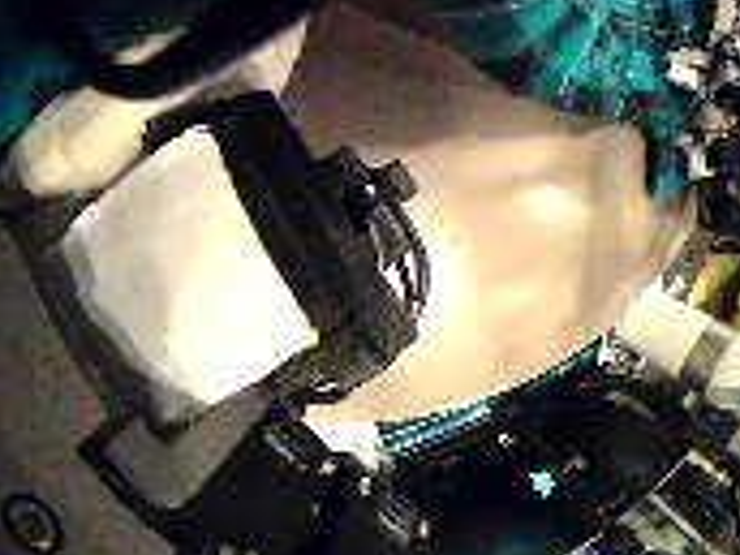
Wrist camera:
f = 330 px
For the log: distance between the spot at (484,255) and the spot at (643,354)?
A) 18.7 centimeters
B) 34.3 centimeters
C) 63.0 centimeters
B) 34.3 centimeters

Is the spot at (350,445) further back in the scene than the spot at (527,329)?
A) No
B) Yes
B) Yes

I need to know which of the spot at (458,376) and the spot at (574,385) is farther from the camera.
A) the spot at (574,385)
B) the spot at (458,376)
A) the spot at (574,385)

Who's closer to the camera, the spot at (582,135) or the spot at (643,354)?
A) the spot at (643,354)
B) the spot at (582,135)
B) the spot at (582,135)

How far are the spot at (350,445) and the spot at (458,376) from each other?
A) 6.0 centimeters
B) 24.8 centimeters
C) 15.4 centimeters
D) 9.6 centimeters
C) 15.4 centimeters

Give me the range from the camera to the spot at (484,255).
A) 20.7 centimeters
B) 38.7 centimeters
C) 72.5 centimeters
A) 20.7 centimeters

